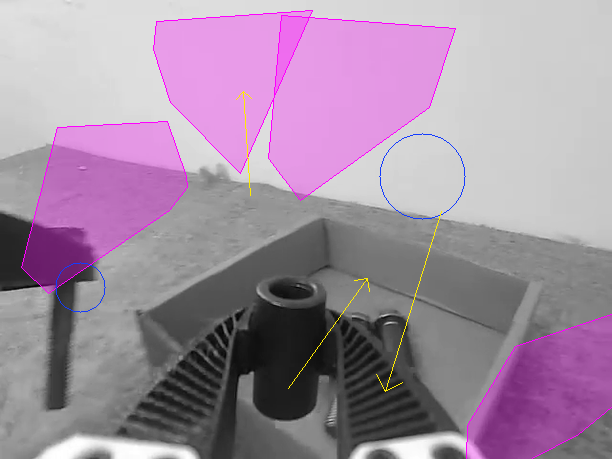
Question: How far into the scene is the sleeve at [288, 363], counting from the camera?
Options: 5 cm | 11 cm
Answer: 11 cm

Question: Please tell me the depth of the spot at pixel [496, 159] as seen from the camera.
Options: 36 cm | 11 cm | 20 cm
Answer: 36 cm

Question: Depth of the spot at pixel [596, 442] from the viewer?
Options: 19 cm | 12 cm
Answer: 19 cm

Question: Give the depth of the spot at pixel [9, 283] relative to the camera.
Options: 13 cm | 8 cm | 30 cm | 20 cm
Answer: 13 cm

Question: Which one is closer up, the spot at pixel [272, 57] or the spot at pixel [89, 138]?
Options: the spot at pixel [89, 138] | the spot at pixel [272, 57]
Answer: the spot at pixel [272, 57]

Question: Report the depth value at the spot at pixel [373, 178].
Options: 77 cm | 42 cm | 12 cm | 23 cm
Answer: 42 cm

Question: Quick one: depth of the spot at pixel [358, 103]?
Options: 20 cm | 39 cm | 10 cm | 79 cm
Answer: 39 cm

